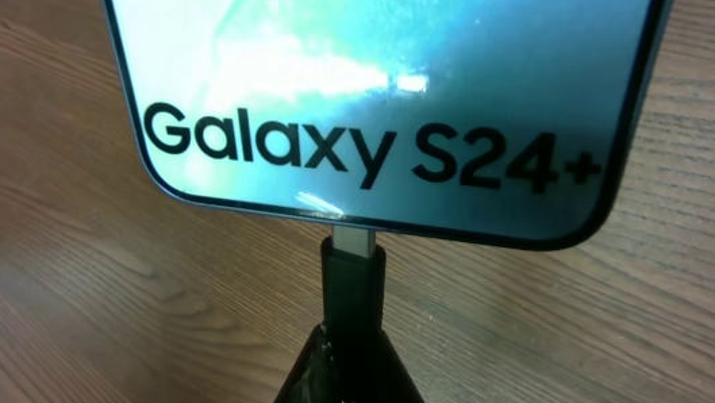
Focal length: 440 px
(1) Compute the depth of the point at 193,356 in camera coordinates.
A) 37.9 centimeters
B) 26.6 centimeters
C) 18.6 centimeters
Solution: A
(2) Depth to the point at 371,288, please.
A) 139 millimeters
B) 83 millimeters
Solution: B
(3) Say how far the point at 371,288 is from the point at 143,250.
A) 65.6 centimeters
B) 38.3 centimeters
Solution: B
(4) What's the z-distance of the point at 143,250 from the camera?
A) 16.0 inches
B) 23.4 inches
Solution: A
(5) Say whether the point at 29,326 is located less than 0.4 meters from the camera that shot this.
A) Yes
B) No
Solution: B
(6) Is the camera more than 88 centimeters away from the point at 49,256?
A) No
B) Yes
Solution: A
